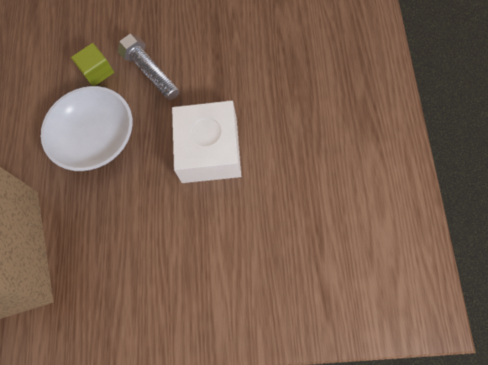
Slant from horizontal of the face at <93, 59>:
0°
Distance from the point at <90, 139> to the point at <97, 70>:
7cm
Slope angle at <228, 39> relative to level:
0°
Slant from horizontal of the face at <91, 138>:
0°
